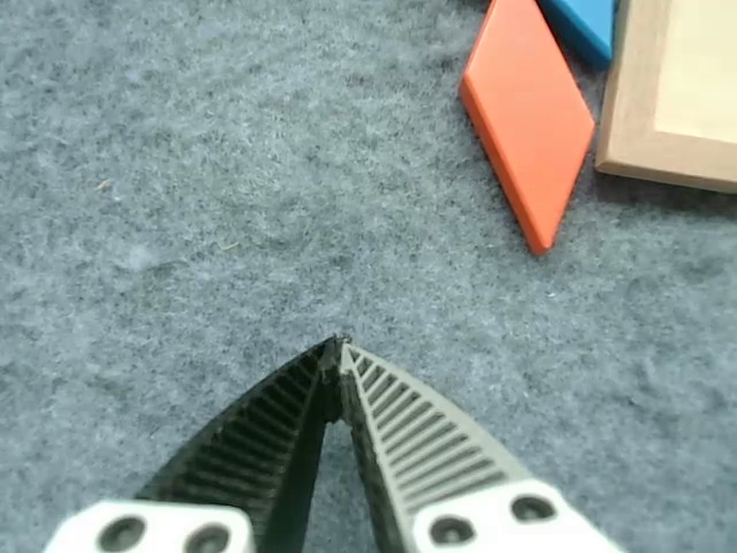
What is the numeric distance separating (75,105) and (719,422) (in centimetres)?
18.7

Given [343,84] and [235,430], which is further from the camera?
[343,84]

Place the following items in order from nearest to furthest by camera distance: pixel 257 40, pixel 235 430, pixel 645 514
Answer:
pixel 235 430, pixel 645 514, pixel 257 40

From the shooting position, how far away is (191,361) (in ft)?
0.45

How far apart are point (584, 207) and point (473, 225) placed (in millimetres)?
28

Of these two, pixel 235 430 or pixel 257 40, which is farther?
pixel 257 40

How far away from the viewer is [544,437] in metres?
0.13

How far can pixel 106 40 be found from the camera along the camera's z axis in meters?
0.15

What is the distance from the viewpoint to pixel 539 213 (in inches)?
4.93

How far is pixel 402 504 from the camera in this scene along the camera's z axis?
3.07 inches

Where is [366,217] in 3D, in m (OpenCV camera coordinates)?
(0.000, -0.016, 0.136)

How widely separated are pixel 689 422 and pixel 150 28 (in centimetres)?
17.4

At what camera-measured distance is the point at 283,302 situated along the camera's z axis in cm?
13.5

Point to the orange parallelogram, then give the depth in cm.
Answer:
[529, 115], 12.7 cm

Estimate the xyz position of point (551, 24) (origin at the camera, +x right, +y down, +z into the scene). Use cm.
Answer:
(4.8, -6.6, 13.6)

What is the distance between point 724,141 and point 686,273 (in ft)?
0.11

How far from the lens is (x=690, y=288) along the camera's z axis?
129mm

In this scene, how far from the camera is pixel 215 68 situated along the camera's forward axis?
0.470 feet
